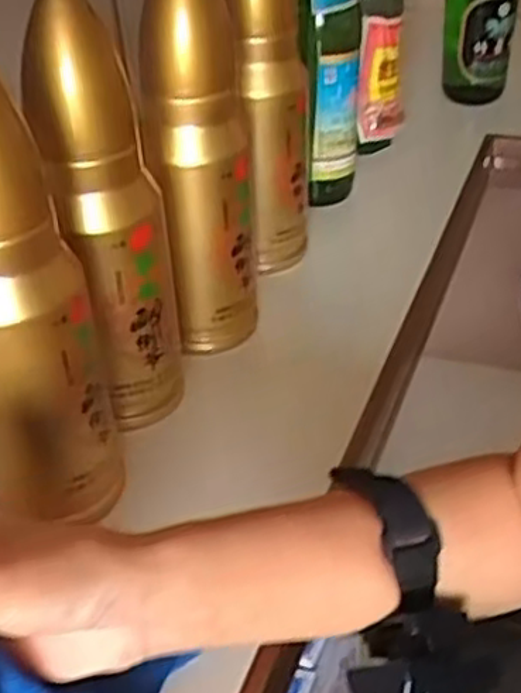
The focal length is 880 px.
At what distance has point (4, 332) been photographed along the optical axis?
0.395 m

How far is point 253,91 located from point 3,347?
0.290 meters

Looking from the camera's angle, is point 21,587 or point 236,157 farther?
point 236,157

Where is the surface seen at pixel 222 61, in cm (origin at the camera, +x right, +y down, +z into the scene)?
(-2.3, -17.8, 57.3)

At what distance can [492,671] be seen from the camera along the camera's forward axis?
0.372 m

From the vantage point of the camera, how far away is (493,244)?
1223mm

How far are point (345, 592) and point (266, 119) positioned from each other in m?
0.366

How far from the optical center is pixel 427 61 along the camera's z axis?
125.4cm

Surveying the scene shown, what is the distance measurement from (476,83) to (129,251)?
61.8 centimetres

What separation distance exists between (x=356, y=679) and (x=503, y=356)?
1119 millimetres

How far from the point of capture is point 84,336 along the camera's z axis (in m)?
0.421

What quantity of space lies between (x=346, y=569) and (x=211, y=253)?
263 mm

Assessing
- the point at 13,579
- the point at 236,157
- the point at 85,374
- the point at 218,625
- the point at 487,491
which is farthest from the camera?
the point at 236,157

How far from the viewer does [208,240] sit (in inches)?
21.82

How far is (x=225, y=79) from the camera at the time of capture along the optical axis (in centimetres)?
58.8

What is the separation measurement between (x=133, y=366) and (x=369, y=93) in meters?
0.412

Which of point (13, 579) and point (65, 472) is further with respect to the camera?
point (65, 472)

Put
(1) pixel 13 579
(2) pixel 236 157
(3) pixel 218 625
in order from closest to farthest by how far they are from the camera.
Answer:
(1) pixel 13 579, (3) pixel 218 625, (2) pixel 236 157

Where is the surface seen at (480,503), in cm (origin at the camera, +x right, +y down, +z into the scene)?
(9.9, 7.0, 38.4)

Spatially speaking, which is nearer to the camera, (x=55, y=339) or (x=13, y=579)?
(x=13, y=579)

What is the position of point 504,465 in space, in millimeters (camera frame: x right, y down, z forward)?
(113, 55, 399)

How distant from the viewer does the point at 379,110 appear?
820 mm

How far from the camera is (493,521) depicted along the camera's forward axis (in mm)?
382
